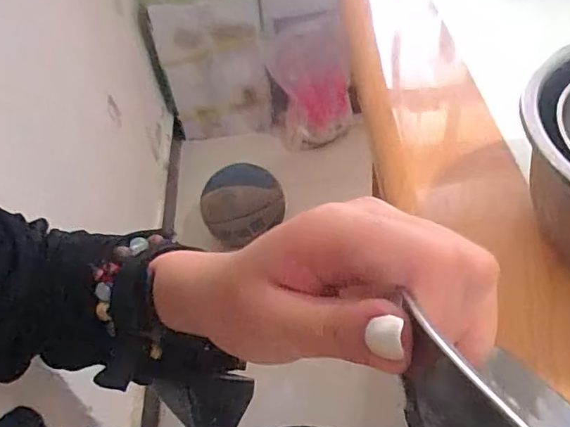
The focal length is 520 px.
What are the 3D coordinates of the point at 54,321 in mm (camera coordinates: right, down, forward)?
(-145, 68, 331)

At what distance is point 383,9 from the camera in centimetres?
101.6

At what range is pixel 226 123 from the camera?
1631mm

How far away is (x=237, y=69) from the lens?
4.866 ft

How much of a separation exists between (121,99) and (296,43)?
0.519 m

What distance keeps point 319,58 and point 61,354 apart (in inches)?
47.84

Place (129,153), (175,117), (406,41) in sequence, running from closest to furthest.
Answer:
(406,41), (129,153), (175,117)

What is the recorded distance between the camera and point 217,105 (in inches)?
62.22

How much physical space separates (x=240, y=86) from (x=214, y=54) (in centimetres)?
11.9

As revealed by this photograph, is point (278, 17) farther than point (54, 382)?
Yes

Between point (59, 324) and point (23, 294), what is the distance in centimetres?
2.9

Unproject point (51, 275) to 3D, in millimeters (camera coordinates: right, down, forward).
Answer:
(-141, 38, 320)

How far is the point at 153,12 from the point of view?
1363mm

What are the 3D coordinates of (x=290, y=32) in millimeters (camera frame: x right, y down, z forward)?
(17, -499, 1471)

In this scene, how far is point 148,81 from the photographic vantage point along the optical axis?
1441 millimetres

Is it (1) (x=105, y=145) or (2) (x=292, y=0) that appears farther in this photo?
(2) (x=292, y=0)

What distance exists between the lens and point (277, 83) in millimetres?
1492

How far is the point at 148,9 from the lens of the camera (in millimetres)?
1353

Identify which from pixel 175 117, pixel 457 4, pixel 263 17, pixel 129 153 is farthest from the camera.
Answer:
pixel 175 117

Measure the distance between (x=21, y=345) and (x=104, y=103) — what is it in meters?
0.809

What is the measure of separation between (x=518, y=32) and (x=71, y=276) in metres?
0.880

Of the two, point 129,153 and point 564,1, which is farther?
point 129,153

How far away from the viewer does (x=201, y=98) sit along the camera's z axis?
155.4 centimetres
